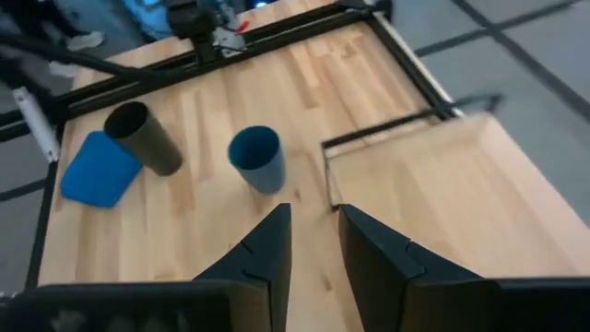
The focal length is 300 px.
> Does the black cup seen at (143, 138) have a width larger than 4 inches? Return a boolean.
False
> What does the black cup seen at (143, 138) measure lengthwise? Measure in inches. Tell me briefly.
Roughly 5.6 inches.
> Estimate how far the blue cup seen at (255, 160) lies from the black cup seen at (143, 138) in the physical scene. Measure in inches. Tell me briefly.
Roughly 6.9 inches in a straight line.
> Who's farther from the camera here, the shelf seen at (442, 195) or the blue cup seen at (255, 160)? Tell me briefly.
Farther: the blue cup
